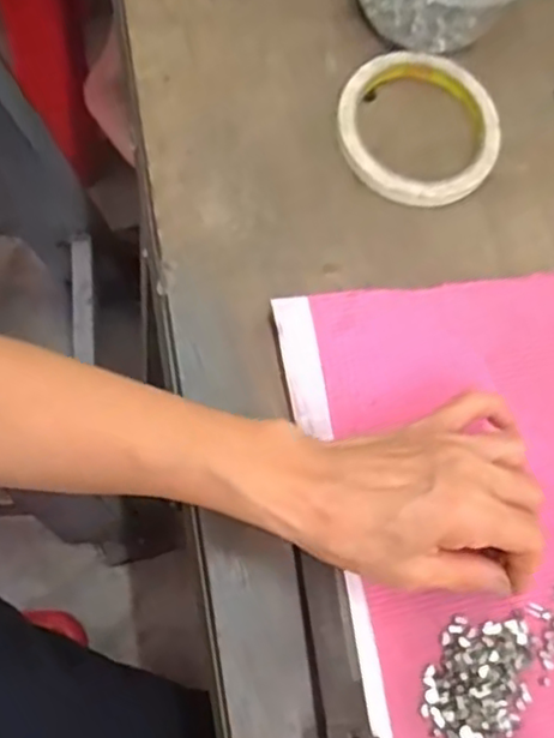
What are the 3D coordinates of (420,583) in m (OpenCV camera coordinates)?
(0.066, 0.100, 0.349)

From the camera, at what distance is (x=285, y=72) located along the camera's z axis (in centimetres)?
50.7

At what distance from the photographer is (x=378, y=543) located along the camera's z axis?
339 mm

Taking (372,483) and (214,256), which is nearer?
(372,483)

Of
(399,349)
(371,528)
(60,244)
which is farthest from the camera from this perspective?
(60,244)

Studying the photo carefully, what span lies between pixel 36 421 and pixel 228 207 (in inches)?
7.65

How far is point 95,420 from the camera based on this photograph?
0.341 m

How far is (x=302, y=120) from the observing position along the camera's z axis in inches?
19.57

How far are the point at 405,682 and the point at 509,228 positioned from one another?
27.6 centimetres

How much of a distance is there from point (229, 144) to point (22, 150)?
1.593ft

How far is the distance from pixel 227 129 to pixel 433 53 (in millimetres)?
137

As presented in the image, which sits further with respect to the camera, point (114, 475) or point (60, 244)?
point (60, 244)

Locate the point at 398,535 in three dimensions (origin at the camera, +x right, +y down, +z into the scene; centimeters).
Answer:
(5.3, 7.5, 33.7)

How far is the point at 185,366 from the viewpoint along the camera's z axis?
43.2 centimetres

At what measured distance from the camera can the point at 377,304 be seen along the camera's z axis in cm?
44.8

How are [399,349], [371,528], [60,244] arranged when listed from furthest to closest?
[60,244]
[399,349]
[371,528]

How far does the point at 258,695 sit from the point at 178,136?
320mm

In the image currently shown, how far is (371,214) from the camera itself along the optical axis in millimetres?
487

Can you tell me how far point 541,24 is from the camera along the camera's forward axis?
0.547m

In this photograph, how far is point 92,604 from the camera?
103.5cm

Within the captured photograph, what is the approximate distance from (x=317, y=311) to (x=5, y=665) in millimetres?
340

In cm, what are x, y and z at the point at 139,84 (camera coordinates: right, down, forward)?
(-8.2, -16.0, 48.7)

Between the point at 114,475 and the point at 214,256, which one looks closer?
the point at 114,475
